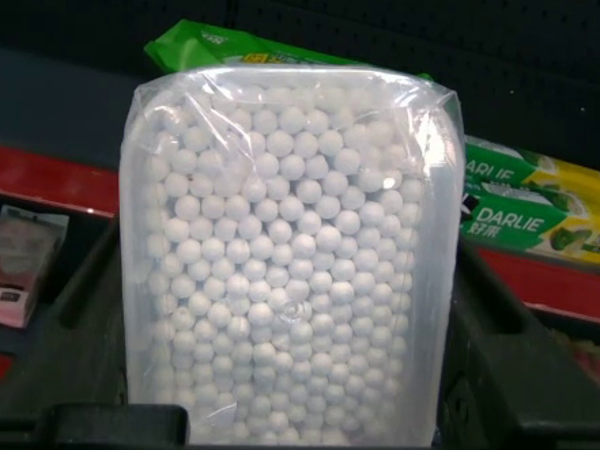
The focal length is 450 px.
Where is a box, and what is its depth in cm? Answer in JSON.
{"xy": [546, 222], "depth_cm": 36.7}
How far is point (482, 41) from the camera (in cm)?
55.7
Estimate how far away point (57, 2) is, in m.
0.57
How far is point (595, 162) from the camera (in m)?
0.62
